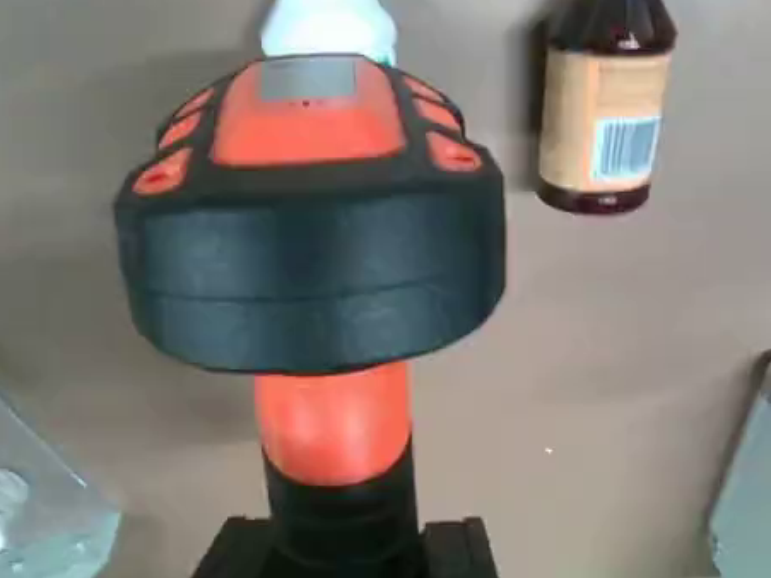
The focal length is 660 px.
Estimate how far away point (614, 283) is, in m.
0.321
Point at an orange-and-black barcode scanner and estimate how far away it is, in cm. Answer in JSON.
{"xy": [313, 214], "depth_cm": 7.9}
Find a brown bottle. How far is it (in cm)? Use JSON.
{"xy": [614, 31], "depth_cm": 22.0}
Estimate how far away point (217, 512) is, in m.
0.392
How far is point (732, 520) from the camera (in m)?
0.391
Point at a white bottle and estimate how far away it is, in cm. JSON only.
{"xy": [325, 11], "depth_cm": 21.0}
